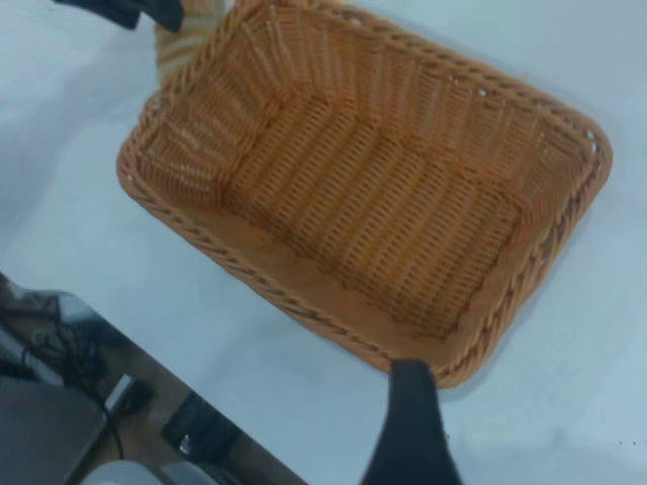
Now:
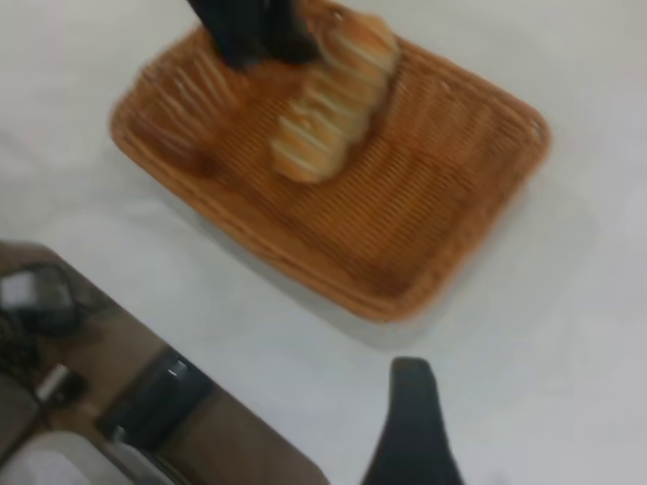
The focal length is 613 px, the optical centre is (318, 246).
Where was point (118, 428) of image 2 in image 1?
[185, 437]
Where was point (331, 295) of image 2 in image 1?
[362, 354]
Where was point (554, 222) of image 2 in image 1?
[624, 239]
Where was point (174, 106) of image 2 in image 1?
[186, 141]
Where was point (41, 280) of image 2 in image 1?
hidden
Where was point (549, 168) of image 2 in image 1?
[614, 174]
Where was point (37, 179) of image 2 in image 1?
[60, 223]
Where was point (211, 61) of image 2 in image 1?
[223, 87]
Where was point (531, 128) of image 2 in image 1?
[588, 143]
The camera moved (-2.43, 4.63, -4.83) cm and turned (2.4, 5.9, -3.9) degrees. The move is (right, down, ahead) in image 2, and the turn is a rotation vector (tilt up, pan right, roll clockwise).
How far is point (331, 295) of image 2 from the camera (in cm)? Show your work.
In image 1: (362, 354)
Lens distortion: small
With the camera's turn undone = (362, 354) rotated by (-2.4, -5.9, 3.9) degrees = (291, 381)
Disparity in y = 381 - 295 = 86 px
Pixels from centre = 381 - 246 = 135 px
Depth = (focal length × move down - pixels from centre × move ahead) / disparity = (613 × 4.63 - 135 × (-4.83)) / 86 = (2838.19 - (-652.05)) / 86 = 3490.24 / 86 = 40.6 cm
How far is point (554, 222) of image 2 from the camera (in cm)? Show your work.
In image 1: (624, 239)
Lens distortion: small
With the camera's turn undone = (624, 239) rotated by (-2.4, -5.9, 3.9) degrees = (548, 282)
Disparity in y = 282 - 222 = 60 px
Pixels from centre = 282 - 246 = 36 px
Depth = (focal length × move down - pixels from centre × move ahead) / disparity = (613 × 4.63 - 36 × (-4.83)) / 60 = (2838.19 - (-173.88)) / 60 = 3012.07 / 60 = 50.2 cm
